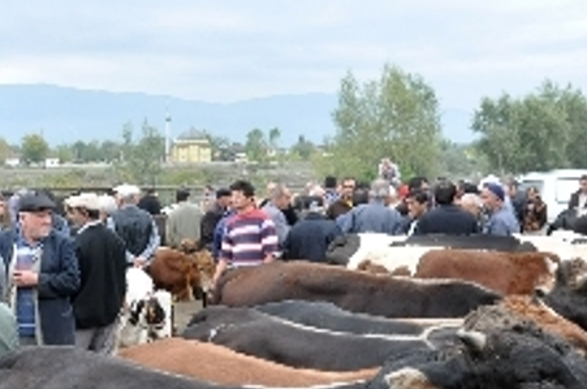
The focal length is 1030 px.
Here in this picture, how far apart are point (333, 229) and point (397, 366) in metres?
8.09

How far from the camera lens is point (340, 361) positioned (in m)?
6.18

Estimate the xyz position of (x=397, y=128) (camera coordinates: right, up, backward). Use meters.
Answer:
(6.42, 4.09, -64.84)

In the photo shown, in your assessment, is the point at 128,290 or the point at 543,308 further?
the point at 128,290

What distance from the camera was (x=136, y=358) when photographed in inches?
232

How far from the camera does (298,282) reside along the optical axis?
872cm

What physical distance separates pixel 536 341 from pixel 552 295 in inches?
115

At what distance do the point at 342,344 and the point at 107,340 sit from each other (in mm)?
2886

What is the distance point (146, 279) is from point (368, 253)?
235 centimetres

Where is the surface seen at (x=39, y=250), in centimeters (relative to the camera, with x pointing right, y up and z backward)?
(-187, -41, -749)

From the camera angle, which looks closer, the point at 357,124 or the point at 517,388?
the point at 517,388

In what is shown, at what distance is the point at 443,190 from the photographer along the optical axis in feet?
39.0

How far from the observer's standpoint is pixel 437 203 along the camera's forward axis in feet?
39.4

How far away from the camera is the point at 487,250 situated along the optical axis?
10.3 m

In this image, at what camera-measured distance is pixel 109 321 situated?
8299 millimetres

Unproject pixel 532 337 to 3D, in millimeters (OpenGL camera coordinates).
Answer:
(1019, -613, -4454)

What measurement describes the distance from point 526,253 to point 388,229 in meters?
3.82

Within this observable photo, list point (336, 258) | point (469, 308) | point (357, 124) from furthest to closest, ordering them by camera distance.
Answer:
point (357, 124)
point (336, 258)
point (469, 308)

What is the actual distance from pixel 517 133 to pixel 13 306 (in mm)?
74933

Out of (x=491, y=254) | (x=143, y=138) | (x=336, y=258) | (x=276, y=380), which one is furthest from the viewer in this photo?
(x=143, y=138)

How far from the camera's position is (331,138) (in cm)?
7041

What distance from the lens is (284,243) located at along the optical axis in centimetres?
1285

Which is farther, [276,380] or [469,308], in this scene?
[469,308]
